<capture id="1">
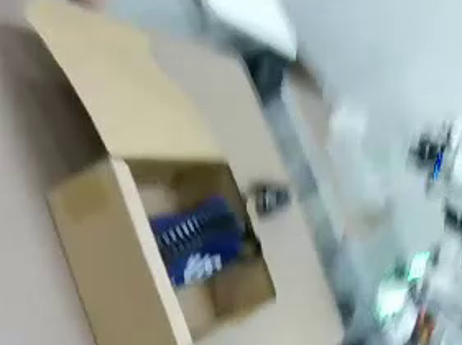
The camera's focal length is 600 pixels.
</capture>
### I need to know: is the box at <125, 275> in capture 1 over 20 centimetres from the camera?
Yes

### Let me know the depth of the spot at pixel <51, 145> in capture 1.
About 58.7 centimetres

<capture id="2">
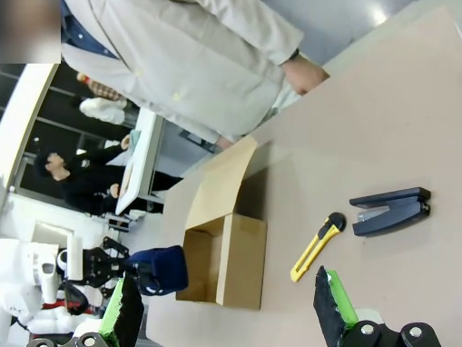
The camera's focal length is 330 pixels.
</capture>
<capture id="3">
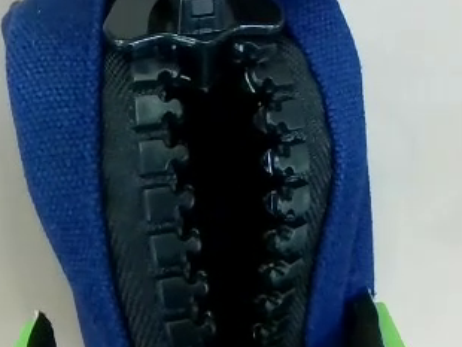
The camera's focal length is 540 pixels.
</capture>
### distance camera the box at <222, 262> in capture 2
About 61.3 centimetres

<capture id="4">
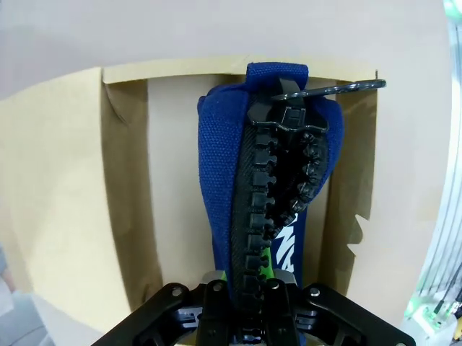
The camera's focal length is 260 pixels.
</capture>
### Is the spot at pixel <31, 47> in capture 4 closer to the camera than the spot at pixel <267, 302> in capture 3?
No

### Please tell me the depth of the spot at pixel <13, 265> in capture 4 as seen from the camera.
About 23.9 centimetres

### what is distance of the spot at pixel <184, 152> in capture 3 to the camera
About 10.0 centimetres

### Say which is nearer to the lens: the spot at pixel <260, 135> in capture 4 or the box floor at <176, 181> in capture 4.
The spot at pixel <260, 135> in capture 4

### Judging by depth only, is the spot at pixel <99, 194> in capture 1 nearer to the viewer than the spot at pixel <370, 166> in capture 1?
Yes

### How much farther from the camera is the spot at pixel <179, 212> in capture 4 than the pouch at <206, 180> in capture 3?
15.6 centimetres

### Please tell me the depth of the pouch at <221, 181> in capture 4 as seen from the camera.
About 10.1 centimetres

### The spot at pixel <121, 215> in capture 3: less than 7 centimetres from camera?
No

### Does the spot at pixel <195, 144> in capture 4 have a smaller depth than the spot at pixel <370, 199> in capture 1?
Yes

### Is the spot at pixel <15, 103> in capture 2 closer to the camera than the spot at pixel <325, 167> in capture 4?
No

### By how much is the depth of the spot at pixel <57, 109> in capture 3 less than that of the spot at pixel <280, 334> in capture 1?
76.8 centimetres

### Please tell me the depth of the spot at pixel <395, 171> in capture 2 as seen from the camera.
About 43.8 centimetres

